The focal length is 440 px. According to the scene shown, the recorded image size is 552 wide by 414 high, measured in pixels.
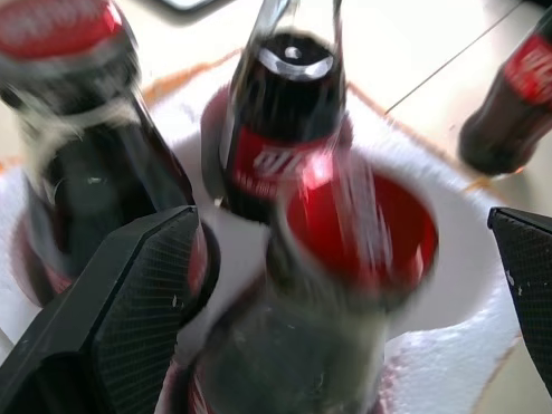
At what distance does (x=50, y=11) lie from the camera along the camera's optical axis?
10.3 cm

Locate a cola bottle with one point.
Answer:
(322, 331)

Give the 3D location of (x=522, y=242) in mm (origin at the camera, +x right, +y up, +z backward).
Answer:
(50, -7, -86)

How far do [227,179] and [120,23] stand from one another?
0.10 meters

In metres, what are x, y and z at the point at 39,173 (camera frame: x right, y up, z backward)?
(-0.063, 0.009, -0.121)

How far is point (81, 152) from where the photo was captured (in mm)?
116

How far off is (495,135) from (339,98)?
186 millimetres

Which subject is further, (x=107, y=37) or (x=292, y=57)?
(x=292, y=57)

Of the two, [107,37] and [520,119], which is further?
[520,119]

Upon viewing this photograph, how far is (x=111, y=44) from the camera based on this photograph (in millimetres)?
100

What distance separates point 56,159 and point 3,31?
3.2 centimetres

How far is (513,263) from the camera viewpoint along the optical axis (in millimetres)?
90

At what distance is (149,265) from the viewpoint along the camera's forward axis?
0.257 ft

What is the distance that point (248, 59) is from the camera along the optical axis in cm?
16.4

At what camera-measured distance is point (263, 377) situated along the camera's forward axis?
106 mm

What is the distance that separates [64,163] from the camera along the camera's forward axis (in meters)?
0.12

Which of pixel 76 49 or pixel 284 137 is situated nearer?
pixel 76 49

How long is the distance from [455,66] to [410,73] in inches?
2.21
